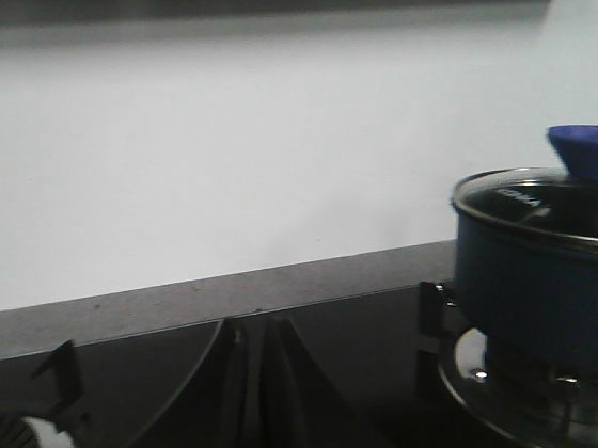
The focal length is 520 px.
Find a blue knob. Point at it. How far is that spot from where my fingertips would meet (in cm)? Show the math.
Where the fingertips would meet: at (254, 355), depth ≈ 11.6 cm
Blue knob: at (575, 142), depth ≈ 32.7 cm
Forward = object depth - fingertip depth = 32.7 - 11.6 = 21.1 cm
Right of the fingertips ≈ 19.6 cm
Down from the fingertips ≈ -7.2 cm
Total distance = √(forward² + right² + down²) = √(21.1² + 19.6² + (-7.2)²) = 29.7 cm
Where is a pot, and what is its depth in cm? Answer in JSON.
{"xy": [528, 242], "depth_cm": 30.5}
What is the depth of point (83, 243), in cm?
53.9
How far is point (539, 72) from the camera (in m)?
0.62
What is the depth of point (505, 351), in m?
0.37
